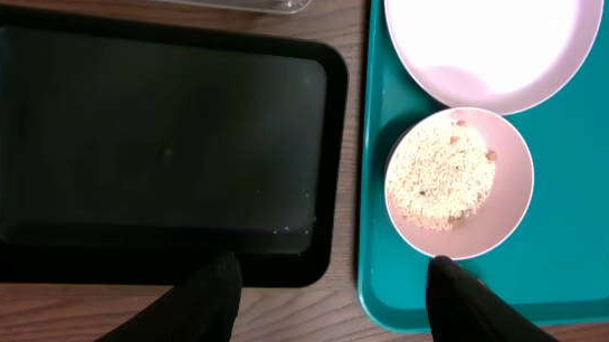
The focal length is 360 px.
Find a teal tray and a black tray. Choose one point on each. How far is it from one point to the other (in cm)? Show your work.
Teal tray: pixel (551, 271), depth ~ 35.5 cm
Black tray: pixel (167, 125), depth ~ 28.5 cm
Difference in the image plane ~ 37.3 cm
Depth difference = 35.5 - 28.5 = 7.0 cm
Total distance = sqrt(difference in the image plane**2 + depth difference**2) = sqrt(37.3**2 + 7.0**2) = 38.0 cm
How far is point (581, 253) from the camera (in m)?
0.36
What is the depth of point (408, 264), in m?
0.33
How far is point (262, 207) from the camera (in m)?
0.30
